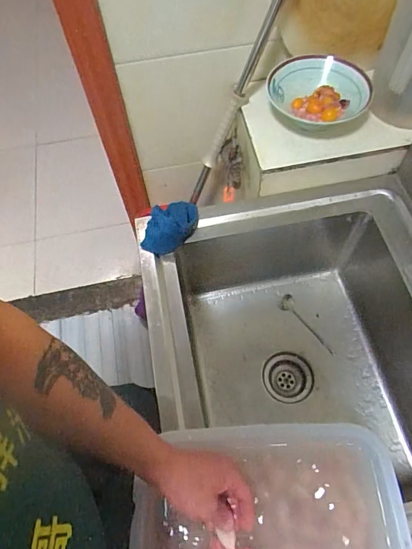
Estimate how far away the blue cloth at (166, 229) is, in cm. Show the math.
Edges: (145, 229), (196, 229)
Real span ~ 10.0 cm
Apparent span = 196 - 145 = 51 px
Focal length ~ 380 px
Depth = focal length * real span / apparent span = 380 * 10.0 / 51 = 74.5 cm
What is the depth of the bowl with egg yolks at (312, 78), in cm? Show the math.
Edges: (266, 93), (372, 93)
Real span ~ 21.5 cm
Apparent span = 372 - 266 = 106 px
Depth = focal length * real span / apparent span = 380 * 21.5 / 106 = 77.1 cm
